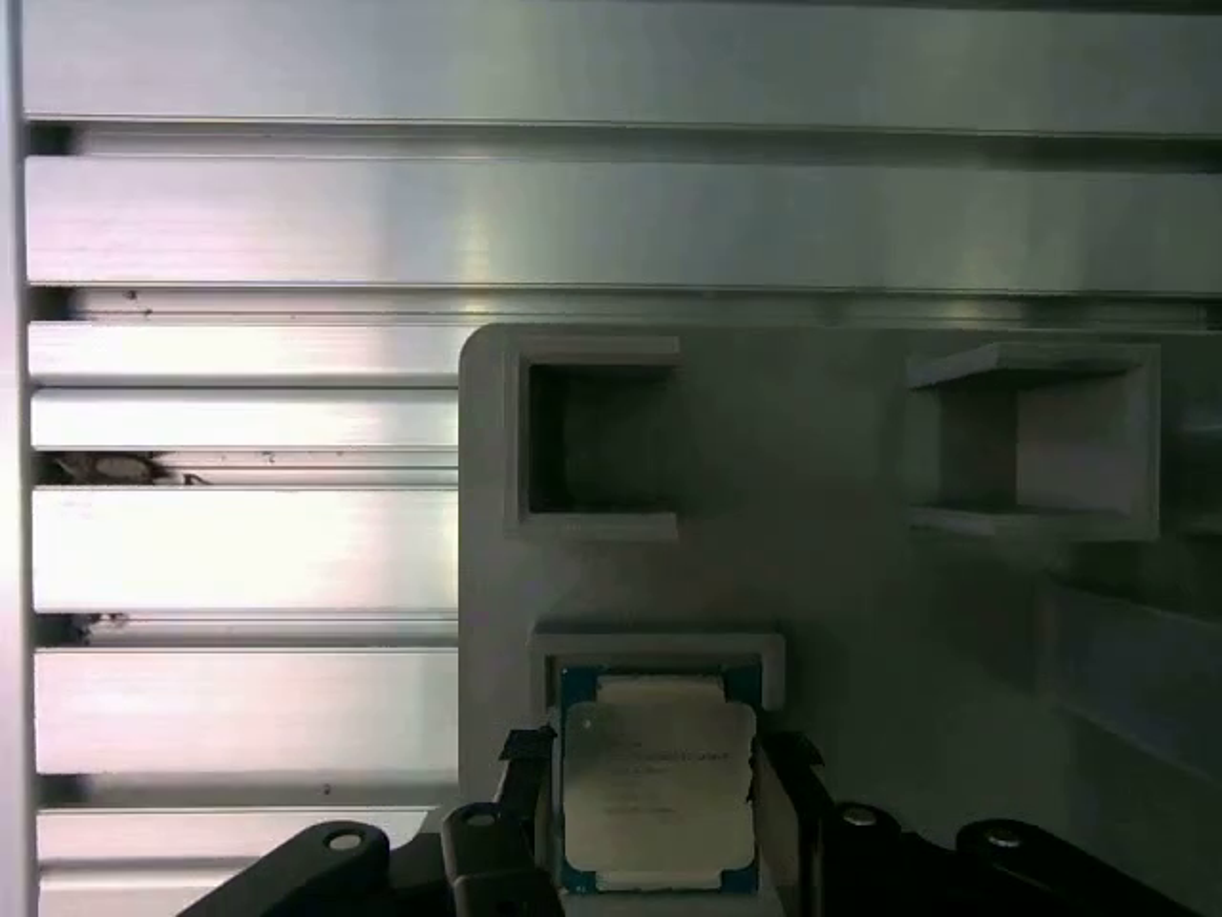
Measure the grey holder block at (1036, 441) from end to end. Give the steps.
Physical size ≈ 4.6 cm
Opposite edges: (936, 441), (1159, 441)
Size in pixels = 1159 - 936 = 223 px
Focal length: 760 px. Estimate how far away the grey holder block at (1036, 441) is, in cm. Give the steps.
Depth = focal length * physical size / size in pixels = 760 * 4.6 / 223 = 15.7 cm
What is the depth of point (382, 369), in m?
0.184
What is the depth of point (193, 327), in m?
0.182
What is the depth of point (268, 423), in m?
0.184
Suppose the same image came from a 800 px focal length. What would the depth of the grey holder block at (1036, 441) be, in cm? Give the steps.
Depth = focal length * physical size / size in pixels = 800 * 4.6 / 223 = 16.5 cm
